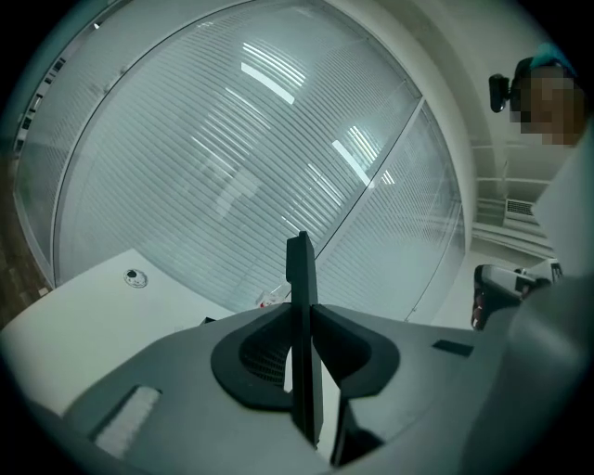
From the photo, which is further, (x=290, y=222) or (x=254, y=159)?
(x=290, y=222)

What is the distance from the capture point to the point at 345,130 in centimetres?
42.5

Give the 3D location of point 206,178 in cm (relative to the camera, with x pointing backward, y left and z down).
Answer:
(-34.2, 26.1, -16.9)

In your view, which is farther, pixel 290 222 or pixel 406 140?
pixel 406 140

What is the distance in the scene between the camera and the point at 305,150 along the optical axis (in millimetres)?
408

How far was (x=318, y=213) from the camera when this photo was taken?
0.478m

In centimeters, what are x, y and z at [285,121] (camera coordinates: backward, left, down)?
(-36.3, 3.9, -36.1)

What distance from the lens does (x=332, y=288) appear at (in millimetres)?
555

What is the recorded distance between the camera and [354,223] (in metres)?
0.523

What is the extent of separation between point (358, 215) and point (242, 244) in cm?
43.9

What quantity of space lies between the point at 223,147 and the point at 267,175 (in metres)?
0.157

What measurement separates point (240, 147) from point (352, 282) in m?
0.657

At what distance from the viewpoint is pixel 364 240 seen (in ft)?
1.831

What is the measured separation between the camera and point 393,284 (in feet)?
2.281

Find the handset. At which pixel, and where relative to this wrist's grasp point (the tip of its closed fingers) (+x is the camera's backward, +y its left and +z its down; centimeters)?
(302, 305), offset (0.4, 0.5, 0.1)

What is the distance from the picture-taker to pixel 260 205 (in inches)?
16.24

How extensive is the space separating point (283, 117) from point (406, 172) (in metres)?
0.622

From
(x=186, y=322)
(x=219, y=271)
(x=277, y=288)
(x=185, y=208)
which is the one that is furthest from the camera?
(x=277, y=288)
